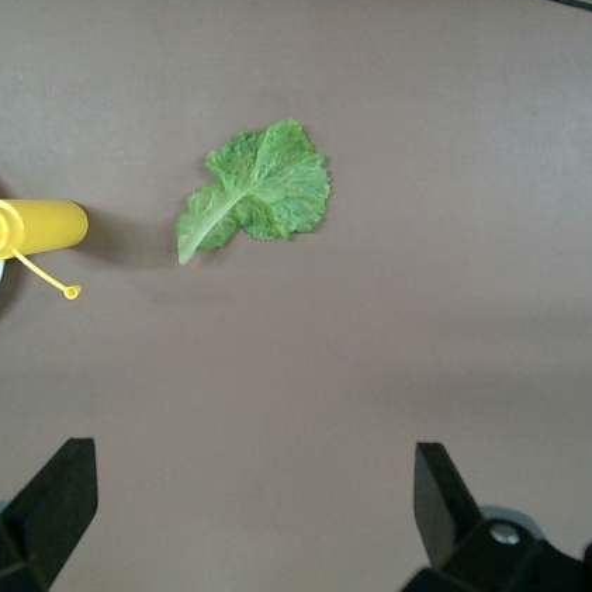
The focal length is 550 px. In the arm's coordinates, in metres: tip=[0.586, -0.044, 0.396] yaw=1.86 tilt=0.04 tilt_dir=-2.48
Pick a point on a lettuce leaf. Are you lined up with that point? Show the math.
Lettuce leaf: pixel (269, 191)
Where the gripper would land: (288, 284)
Error right in the picture ≈ -0.017 m
Error up in the picture ≈ 0.095 m
Picture right, in the arm's axes = (cos(yaw), sin(yaw)) = (cos(1.86), sin(1.86)) = (-0.285, 0.958)
Picture up, in the arm's axes = (-sin(yaw), cos(yaw)) = (-0.958, -0.285)
Move = error right * picture right + error up * picture up = -0.017 * (-0.285, 0.958) + 0.095 * (-0.958, -0.285) = (-0.086, -0.043) m
New position = tip + move = (0.586, -0.044) + (-0.086, -0.043) = (0.500, -0.087) m
Length of the move = sqrt((-0.086)^2 + (-0.043)^2) = 0.096 m
Lined up (within 0.02 m)? 0.096 >= 0.02, so no
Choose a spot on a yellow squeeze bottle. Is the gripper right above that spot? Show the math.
Yellow squeeze bottle: pixel (0, 229)
Where the gripper would land: (288, 284)
Error right in the picture ≈ -0.210 m
Error up in the picture ≈ 0.065 m
Picture right, in the arm's axes = (cos(yaw), sin(yaw)) = (cos(1.86), sin(1.86)) = (-0.285, 0.958)
Picture up, in the arm's axes = (-sin(yaw), cos(yaw)) = (-0.958, -0.285)
Move = error right * picture right + error up * picture up = -0.210 * (-0.285, 0.958) + 0.065 * (-0.958, -0.285) = (-0.002, -0.220) m
New position = tip + move = (0.586, -0.044) + (-0.002, -0.220) = (0.584, -0.264) m
Length of the move = sqrt((-0.002)^2 + (-0.220)^2) = 0.220 m
Lined up (within 0.02 m)? 0.220 >= 0.02, so no
